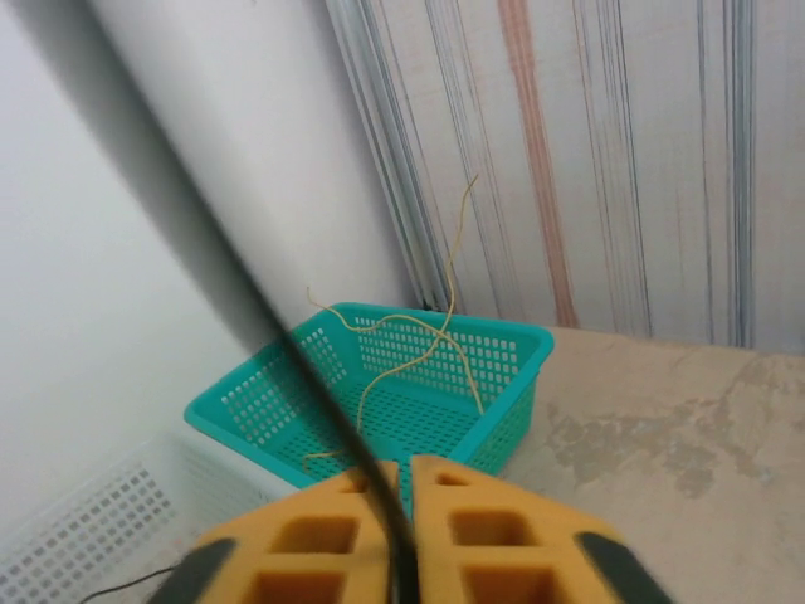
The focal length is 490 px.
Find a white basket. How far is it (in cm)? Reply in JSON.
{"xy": [130, 521], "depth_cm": 50.5}
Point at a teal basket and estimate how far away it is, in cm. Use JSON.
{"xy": [420, 409], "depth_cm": 59.7}
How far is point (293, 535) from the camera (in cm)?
7.0
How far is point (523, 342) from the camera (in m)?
0.498
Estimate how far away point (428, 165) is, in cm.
78.1
